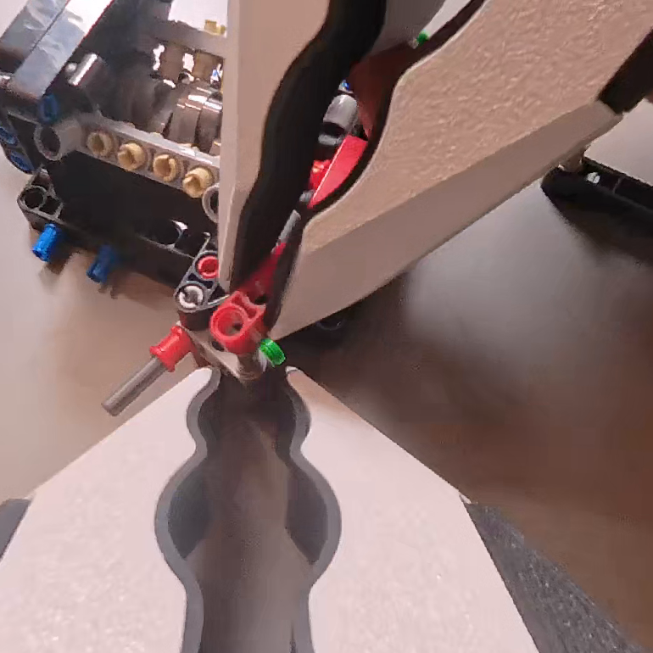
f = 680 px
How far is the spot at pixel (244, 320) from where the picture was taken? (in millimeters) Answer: 129 millimeters
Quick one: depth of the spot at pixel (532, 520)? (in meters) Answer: 0.150 meters
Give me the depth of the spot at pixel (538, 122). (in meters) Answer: 0.094 meters
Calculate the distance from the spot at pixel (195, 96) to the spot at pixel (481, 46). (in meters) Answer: 0.078 meters
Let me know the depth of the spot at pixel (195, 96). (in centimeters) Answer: 15.5 centimeters
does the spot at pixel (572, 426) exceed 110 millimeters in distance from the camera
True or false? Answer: true
